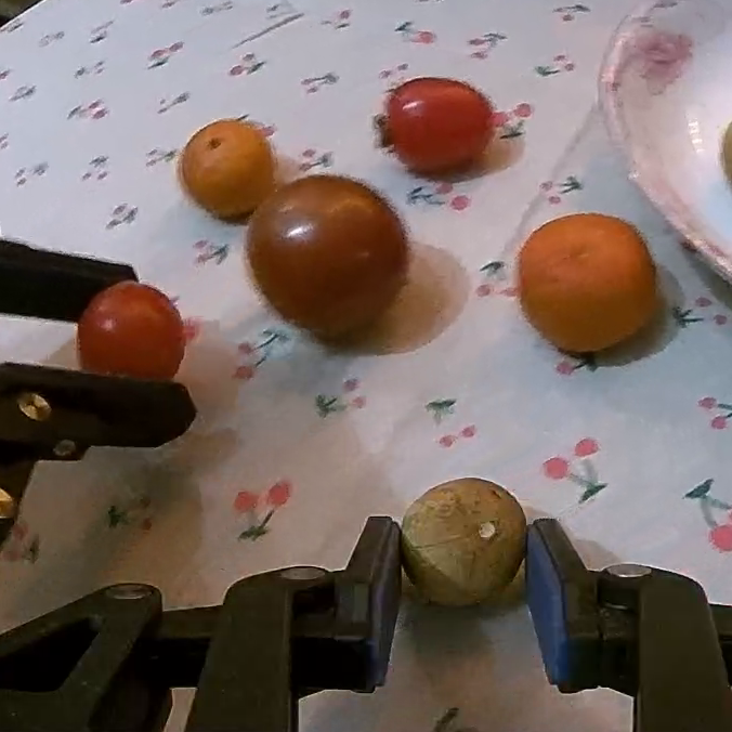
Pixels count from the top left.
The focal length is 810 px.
Query: Pick the small tan fruit @ (463, 537) as your reference: is the large dark tomato @ (326, 253) to the left or to the right in the frame? Format: JSON
Result: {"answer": "left"}
Query: If the robot picked up the large dark tomato @ (326, 253), which way would it have to carry it in the image to reach the red tomato @ (436, 121), down or up? Format: JSON
Result: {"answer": "up"}
Query: In the picture, does the path from the small tan fruit @ (463, 537) to the red tomato @ (436, 121) go down or up? Format: JSON
Result: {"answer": "up"}
Query: Is the red tomato @ (436, 121) under 0.078 m wide? Format: JSON
Result: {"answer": true}
Query: The red tomato @ (436, 121) stays where it is. Does the large dark tomato @ (326, 253) need to be moved left or right to reach it? Format: JSON
Result: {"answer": "right"}
Query: The red tomato @ (436, 121) doesn't move, so does the small tan fruit @ (463, 537) have to travel farther from the camera or closer to the camera to get to it? Format: JSON
Result: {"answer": "farther"}
